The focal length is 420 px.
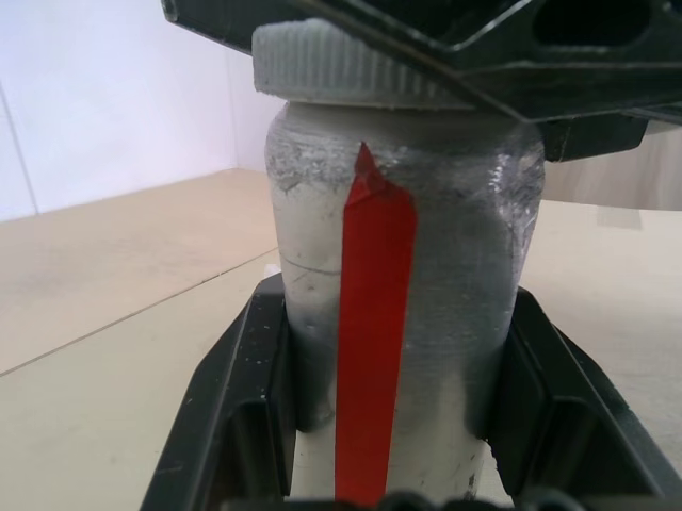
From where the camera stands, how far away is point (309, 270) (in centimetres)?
6.3

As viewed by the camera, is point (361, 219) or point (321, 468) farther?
point (321, 468)

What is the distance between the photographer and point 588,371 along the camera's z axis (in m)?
0.06

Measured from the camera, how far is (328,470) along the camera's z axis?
77 mm

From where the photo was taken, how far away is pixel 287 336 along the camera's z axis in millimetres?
70

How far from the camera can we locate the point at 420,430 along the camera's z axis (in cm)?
6.9

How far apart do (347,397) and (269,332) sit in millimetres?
16

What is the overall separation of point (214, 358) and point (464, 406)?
41 mm

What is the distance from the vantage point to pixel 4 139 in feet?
1.75

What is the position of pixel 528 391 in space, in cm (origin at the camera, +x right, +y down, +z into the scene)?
(2.8, 2.0, 6.3)

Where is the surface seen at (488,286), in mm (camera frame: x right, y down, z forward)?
(21, 4, 60)

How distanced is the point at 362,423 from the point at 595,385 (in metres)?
0.04

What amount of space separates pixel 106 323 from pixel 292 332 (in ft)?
0.91

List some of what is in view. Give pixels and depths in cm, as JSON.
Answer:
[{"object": "jar", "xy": [400, 310], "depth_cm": 5.9}]

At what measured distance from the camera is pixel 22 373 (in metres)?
0.24

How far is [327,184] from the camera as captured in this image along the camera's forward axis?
57 millimetres

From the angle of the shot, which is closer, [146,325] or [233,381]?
[233,381]

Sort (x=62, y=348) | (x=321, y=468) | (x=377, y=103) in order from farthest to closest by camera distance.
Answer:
(x=62, y=348)
(x=321, y=468)
(x=377, y=103)
